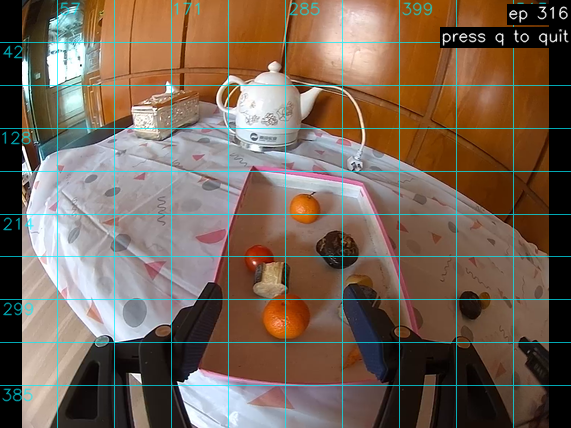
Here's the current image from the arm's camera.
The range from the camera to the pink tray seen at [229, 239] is twenty-three centimetres.
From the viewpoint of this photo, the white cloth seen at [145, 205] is twenty-eight centimetres away.
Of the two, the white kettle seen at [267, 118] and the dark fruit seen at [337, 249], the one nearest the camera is the dark fruit.
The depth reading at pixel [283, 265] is twenty centimetres.
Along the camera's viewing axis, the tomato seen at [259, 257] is twenty-one centimetres out.
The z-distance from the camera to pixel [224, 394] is thirteen centimetres.
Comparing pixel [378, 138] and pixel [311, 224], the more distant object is pixel [378, 138].
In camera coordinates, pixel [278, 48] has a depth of forty-seven centimetres.
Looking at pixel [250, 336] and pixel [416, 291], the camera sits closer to pixel [250, 336].
